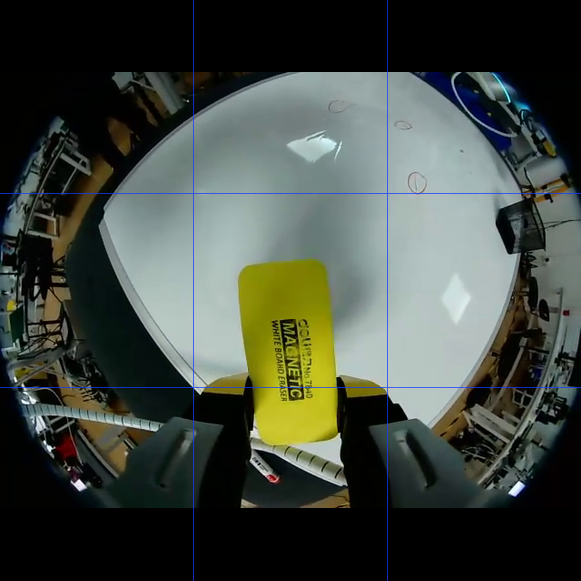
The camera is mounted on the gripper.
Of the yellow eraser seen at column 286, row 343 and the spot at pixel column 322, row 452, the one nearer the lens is the yellow eraser seen at column 286, row 343.
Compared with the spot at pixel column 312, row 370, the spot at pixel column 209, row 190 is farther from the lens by 8 centimeters.
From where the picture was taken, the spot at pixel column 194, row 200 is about 17 centimeters away.
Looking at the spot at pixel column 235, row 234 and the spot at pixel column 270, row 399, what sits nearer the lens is the spot at pixel column 270, row 399.
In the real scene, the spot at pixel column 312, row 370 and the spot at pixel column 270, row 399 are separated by 3 centimeters, point to point.
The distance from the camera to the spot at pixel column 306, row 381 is 9 centimeters.
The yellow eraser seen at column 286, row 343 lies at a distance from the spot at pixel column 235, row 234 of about 12 centimeters.
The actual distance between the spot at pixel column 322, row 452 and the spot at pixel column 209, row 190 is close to 32 centimeters.
